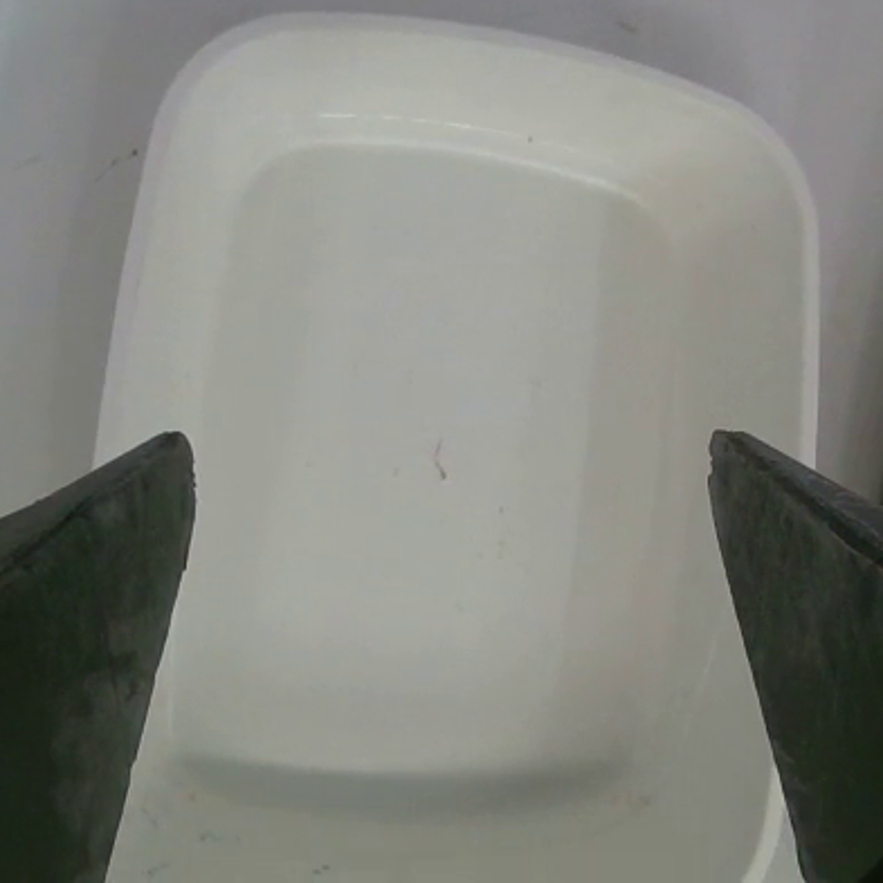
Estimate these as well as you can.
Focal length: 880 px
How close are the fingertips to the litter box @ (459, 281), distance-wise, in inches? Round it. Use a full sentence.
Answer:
From the end effector fingertips to the litter box @ (459, 281) it is 11 in.
